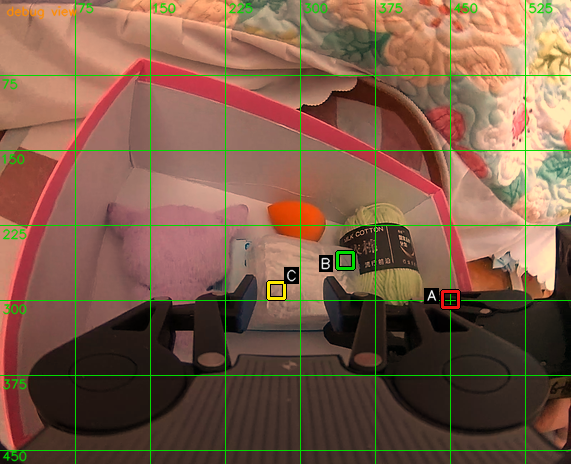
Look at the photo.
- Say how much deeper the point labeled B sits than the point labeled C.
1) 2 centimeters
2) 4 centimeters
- 2
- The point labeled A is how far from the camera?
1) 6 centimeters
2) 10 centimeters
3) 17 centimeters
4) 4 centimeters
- 3
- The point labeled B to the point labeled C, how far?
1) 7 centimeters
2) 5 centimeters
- 1
